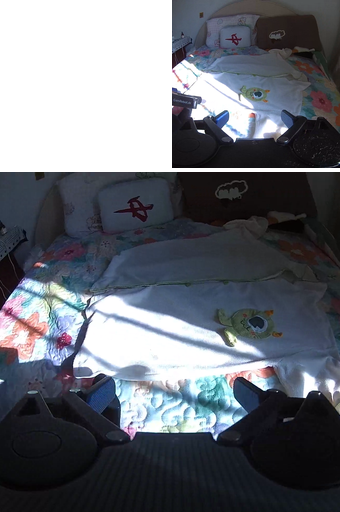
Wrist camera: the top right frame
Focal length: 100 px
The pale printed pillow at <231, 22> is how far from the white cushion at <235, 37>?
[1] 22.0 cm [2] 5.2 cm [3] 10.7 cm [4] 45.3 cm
[1]

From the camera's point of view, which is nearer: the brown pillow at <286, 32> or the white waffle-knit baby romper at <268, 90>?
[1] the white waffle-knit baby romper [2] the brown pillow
[1]

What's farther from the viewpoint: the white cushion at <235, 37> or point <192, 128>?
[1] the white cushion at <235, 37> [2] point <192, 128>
[1]

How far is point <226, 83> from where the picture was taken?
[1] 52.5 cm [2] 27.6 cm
[1]

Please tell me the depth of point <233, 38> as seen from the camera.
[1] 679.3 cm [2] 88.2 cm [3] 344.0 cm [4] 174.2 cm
[2]

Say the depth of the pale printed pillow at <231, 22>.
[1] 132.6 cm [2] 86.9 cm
[2]

